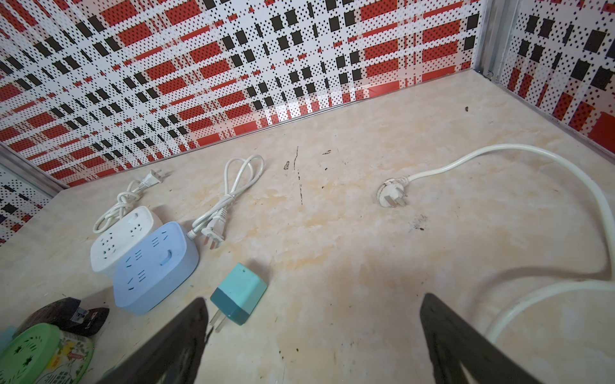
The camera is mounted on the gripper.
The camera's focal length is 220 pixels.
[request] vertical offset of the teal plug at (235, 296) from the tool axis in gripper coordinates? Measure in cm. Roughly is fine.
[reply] 11 down
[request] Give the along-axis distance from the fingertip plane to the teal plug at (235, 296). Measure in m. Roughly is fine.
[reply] 0.09
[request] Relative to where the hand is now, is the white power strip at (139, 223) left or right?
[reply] left
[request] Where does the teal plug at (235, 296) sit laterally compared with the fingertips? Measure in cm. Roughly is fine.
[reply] 8 left
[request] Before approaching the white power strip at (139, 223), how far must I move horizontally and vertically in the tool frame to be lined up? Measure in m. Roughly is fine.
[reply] 0.28 left, then 0.12 down
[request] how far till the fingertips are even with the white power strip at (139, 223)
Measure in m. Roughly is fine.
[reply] 0.23
